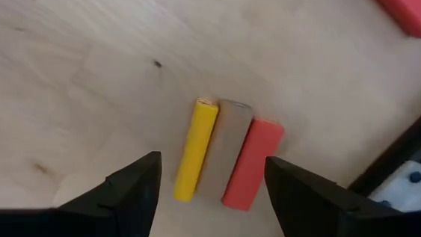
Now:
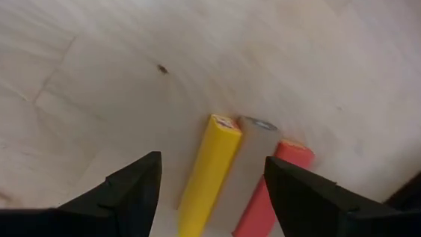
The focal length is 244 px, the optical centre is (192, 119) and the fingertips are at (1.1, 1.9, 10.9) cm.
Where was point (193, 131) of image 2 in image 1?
[184, 112]
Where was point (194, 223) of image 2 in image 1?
[185, 187]
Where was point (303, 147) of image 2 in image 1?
[274, 122]
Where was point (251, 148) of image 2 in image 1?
[229, 122]
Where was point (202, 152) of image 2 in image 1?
[190, 128]
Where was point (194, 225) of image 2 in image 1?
[185, 188]
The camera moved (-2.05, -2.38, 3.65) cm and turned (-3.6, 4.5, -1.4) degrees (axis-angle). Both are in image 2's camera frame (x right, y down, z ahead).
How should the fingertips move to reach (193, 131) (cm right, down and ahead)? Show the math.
Same point in image 1: (184, 112)
Lens distortion: small
Without the rotation = (184, 112) rotated by (3.6, -4.5, 1.4) degrees = (165, 96)
Shift in y = 96 - 131 = -35 px
Pixels from centre = 96 - 119 = -23 px
Depth = (focal length × move down - pixels from centre × move ahead) / shift = (244 × (-2.38) - (-23) × 3.65) / (-35) = (-580.72 - (-83.95)) / (-35) = -496.77 / (-35) = 14.2 cm
Right of the camera = (x - centre x) × depth / focal length = (193 - 192) × 14.2 / 244 = 0.1 cm
Down from the camera = (y - centre y) × depth / focal length = (131 - 119) × 14.2 / 244 = 0.7 cm
Offset = (right, down, depth) - fingertips = (0.1, 0.7, 14.2) - (1.1, 1.9, 10.9) = (-1.0, -1.2, 3.3) cm
If I closed now, would that point be between the fingertips? no
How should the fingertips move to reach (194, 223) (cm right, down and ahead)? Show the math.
Same point in image 1: (185, 187)
Lens distortion: small
Without the rotation = (185, 187) rotated by (3.6, -4.5, 1.4) degrees = (165, 171)
Shift in y = 171 - 223 = -52 px
Pixels from centre = 171 - 119 = 52 px
Depth = (focal length × move down - pixels from centre × move ahead) / shift = (244 × (-2.38) - 52 × 3.65) / (-52) = (-580.72 - 189.8) / (-52) = -770.52 / (-52) = 14.8 cm
Right of the camera = (x - centre x) × depth / focal length = (194 - 192) × 14.8 / 244 = 0.1 cm
Down from the camera = (y - centre y) × depth / focal length = (223 - 119) × 14.8 / 244 = 6.3 cm
Offset = (right, down, depth) - fingertips = (0.1, 6.3, 14.8) - (1.1, 1.9, 10.9) = (-1.0, 4.4, 3.9) cm
If I closed now, would that point be between the fingertips? no
